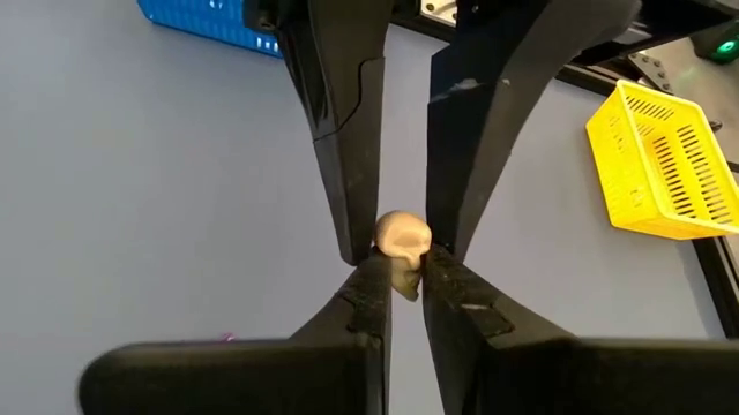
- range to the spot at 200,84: 29.6 centimetres
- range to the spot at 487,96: 9.9 centimetres
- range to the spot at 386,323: 7.1 centimetres
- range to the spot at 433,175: 11.8 centimetres
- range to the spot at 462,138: 10.7 centimetres
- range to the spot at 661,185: 40.8 centimetres
